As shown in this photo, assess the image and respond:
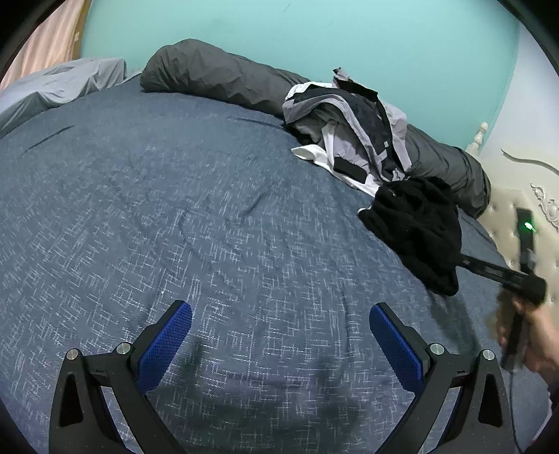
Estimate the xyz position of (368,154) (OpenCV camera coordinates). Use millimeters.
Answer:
(222, -212, 481)

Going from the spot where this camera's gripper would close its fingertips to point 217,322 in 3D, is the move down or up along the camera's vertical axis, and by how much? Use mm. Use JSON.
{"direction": "down", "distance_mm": 35}

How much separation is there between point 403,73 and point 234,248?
1176 mm

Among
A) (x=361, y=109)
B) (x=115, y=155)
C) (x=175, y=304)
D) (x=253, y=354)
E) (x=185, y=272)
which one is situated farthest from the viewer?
(x=361, y=109)

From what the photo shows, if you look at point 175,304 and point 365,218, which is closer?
point 175,304

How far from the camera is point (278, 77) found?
2.143 feet

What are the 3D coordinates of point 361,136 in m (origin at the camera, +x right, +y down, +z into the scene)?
(0.197, -0.249, 0.457)

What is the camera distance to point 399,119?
57.7cm

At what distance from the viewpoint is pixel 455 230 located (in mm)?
361

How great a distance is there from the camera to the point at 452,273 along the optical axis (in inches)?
11.07

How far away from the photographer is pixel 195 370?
132 mm

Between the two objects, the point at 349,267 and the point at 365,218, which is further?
the point at 365,218

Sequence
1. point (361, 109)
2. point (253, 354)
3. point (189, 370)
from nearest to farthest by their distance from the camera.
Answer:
point (189, 370) → point (253, 354) → point (361, 109)

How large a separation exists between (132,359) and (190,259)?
14.4cm

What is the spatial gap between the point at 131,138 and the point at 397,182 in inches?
21.73

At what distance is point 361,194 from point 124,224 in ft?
1.520

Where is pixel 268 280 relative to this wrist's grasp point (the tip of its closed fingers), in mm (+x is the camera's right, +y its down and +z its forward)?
(-12, 6, 81)

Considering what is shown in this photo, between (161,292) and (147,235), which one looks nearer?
(161,292)

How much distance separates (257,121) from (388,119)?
41.7 cm

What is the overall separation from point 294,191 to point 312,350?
0.841ft

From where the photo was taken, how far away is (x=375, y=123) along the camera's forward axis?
49.2 centimetres

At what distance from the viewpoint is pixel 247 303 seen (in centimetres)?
18.6

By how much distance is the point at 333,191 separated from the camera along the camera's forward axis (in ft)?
1.362

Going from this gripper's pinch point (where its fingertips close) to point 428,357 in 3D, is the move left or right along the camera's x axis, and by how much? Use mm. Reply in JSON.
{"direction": "right", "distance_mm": 55}

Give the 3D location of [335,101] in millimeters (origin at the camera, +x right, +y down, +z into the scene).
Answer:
(133, -330, 431)

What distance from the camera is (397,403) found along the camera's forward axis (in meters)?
0.152

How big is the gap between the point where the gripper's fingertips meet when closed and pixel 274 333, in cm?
6.5
